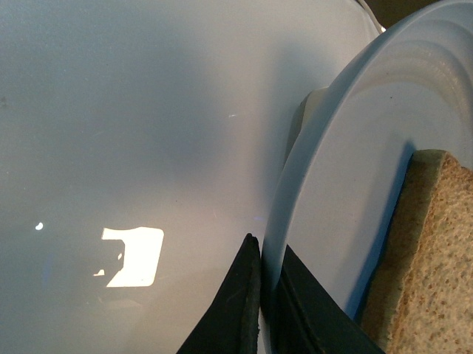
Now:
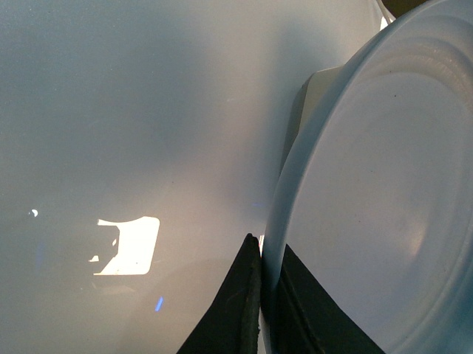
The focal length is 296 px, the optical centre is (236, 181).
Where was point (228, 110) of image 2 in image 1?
[230, 126]
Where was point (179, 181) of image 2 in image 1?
[183, 195]
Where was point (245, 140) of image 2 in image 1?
[246, 155]
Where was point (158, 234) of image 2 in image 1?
[162, 246]
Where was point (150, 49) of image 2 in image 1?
[156, 68]
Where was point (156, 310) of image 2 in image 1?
[159, 322]
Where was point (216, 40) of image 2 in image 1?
[218, 59]
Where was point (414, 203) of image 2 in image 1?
hidden
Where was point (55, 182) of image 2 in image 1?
[63, 196]
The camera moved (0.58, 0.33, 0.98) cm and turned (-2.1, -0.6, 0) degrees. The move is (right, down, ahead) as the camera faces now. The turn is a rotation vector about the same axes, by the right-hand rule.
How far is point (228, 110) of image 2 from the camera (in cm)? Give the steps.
In image 1: (230, 126)
Lens distortion: small
Corrected for the turn = (230, 126) rotated by (2.1, 0.6, 0) degrees = (233, 115)
Shift in x = 233 - 228 = 5 px, too small to triangulate
Depth ≈ 36.2 cm
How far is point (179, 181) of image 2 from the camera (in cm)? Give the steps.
In image 1: (183, 195)
Lens distortion: small
Corrected for the turn = (183, 195) rotated by (2.1, 0.6, 0) degrees = (186, 184)
Shift in x = 186 - 179 = 7 px, too small to triangulate
Depth ≈ 33.1 cm
